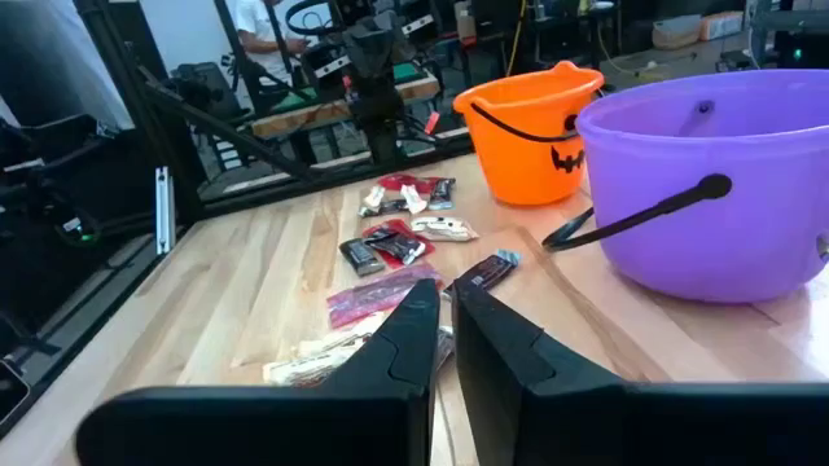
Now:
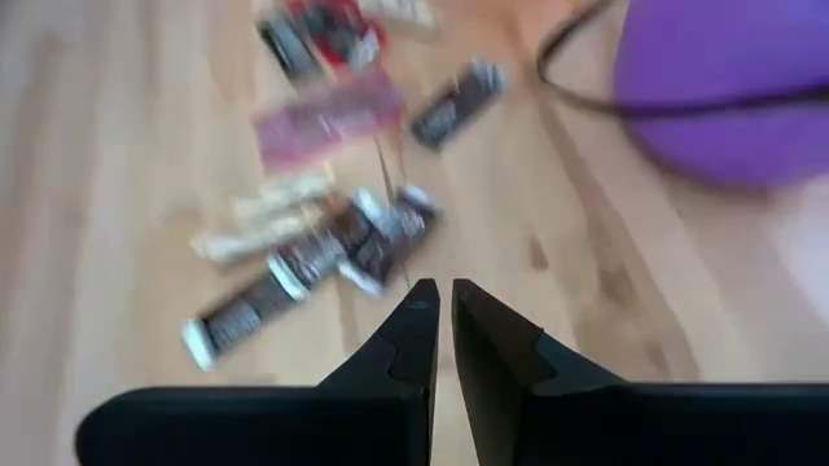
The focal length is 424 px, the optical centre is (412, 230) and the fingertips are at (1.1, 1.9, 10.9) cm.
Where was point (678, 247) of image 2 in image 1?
[681, 344]
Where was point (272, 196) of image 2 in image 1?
[332, 338]
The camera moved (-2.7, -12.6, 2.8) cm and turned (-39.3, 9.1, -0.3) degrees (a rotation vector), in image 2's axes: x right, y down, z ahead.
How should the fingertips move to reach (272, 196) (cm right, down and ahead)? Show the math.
Same point in image 1: (332, 338)
Lens distortion: small
With the camera's turn undone = (332, 338) rotated by (39.3, -9.1, 0.3) degrees = (248, 29)
Disparity in y = 29 - 196 = -167 px
Pixels from centre = 29 - 230 = -201 px
Depth = (focal length * move down - pixels from centre * move ahead) / disparity = (424 * (-12.6) - (-201) * 2.8) / (-167) = (-5342.4 - (-562.8)) / (-167) = -4779.6 / (-167) = 28.6 cm
Right of the camera = (x - centre x) * depth / focal length = (272 - 412) * 28.6 / 424 = -9.4 cm
Down from the camera = (y - centre y) * depth / focal length = (196 - 230) * 28.6 / 424 = -2.3 cm
From the fingertips = (right, down, depth) - fingertips = (-9.4, -2.3, 28.6) - (1.1, 1.9, 10.9) = (-10.5, -4.2, 17.7) cm
Between the fingers? no
